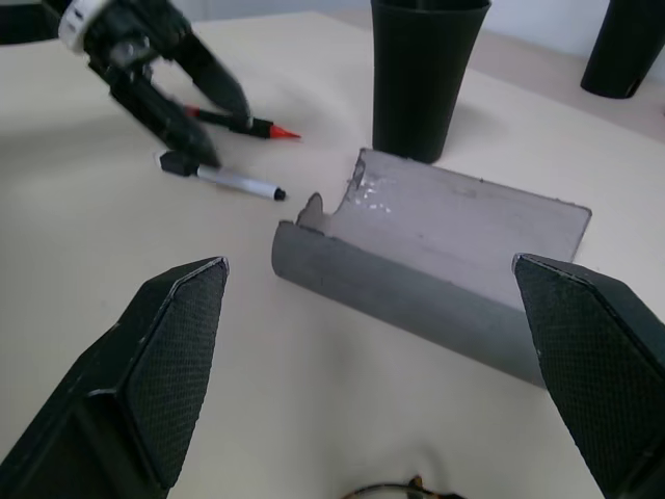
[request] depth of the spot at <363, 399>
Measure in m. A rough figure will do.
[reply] 0.18m.
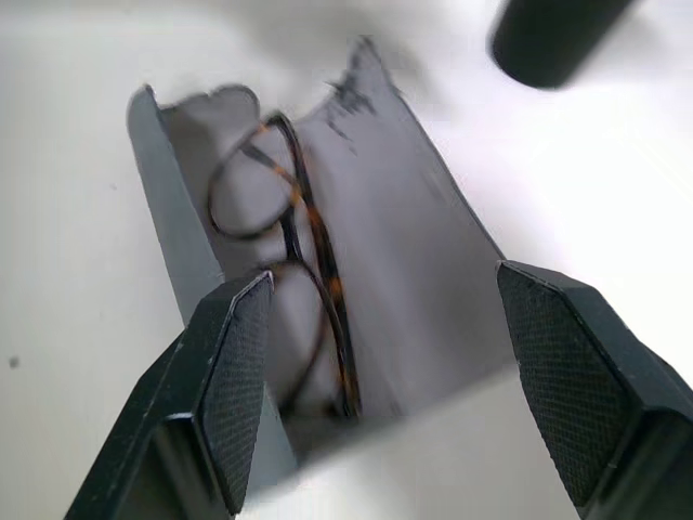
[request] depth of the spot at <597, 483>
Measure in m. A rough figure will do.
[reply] 0.07m.
